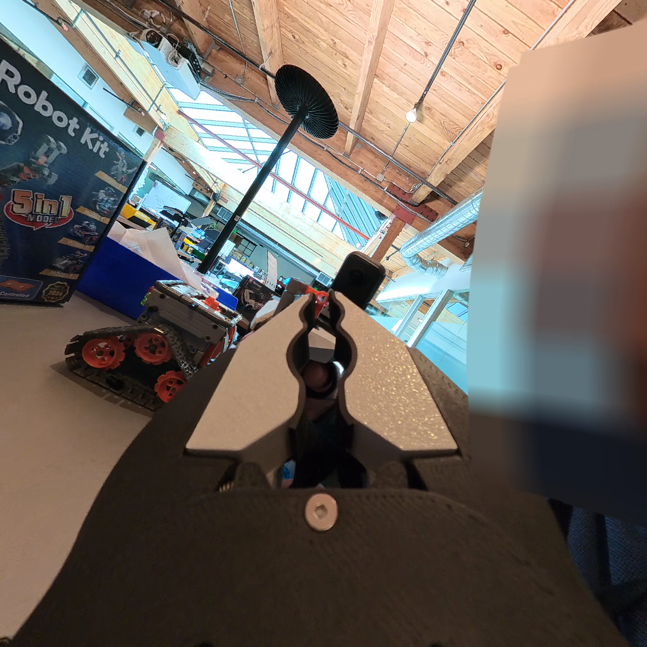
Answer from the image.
depth reading for point [59, 462] (cm) = 18
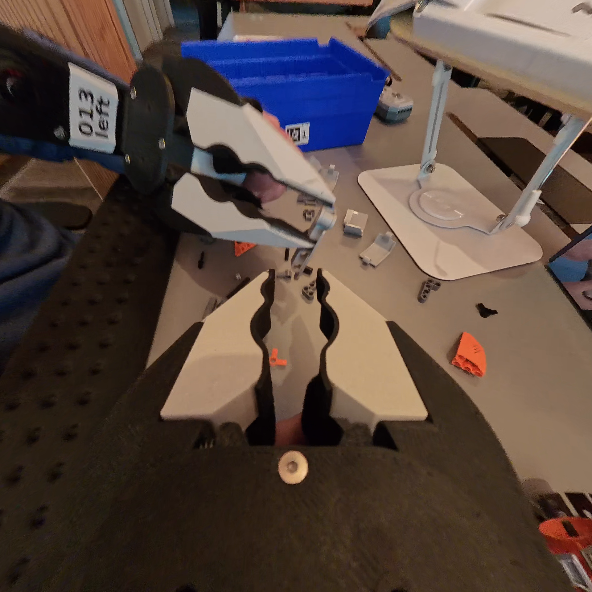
depth reading for point [557, 185] (cm) = 39
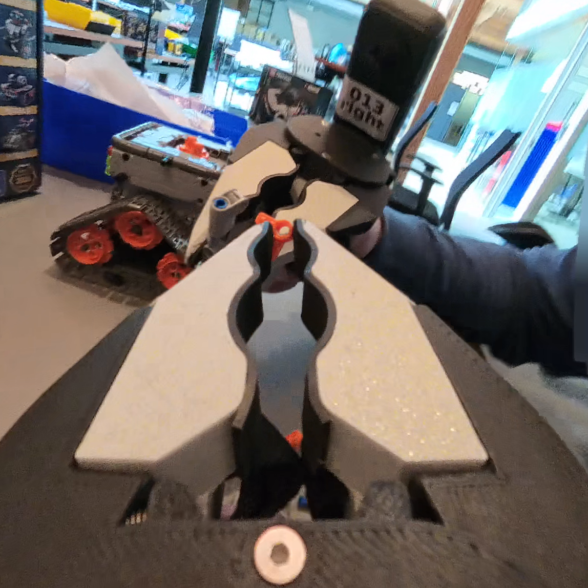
depth reading for point [60, 348] (cm) = 27
